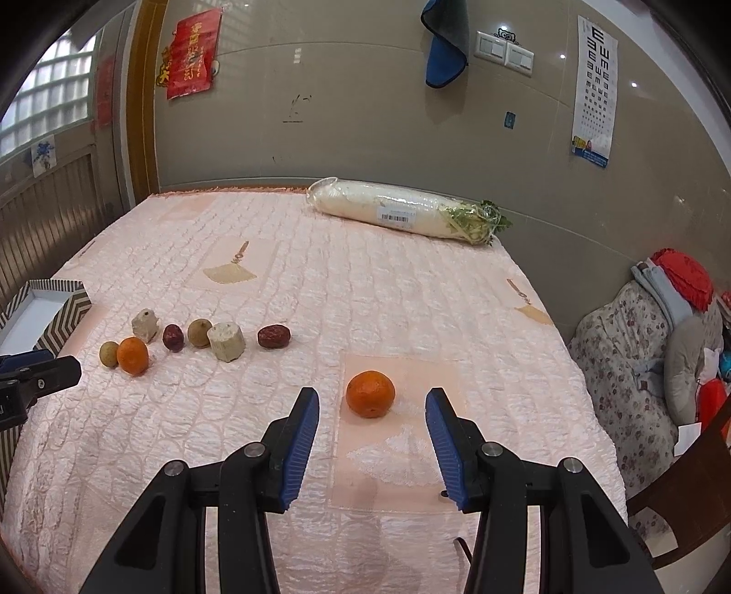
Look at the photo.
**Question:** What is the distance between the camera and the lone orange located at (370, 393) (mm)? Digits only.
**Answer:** 185

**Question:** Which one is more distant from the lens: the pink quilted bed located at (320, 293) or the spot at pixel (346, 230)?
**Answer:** spot at pixel (346, 230)

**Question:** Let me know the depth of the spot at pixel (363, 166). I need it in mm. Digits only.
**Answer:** 658

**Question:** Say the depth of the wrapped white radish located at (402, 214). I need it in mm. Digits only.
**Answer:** 410

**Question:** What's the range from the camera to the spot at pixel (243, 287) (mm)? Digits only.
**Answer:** 295

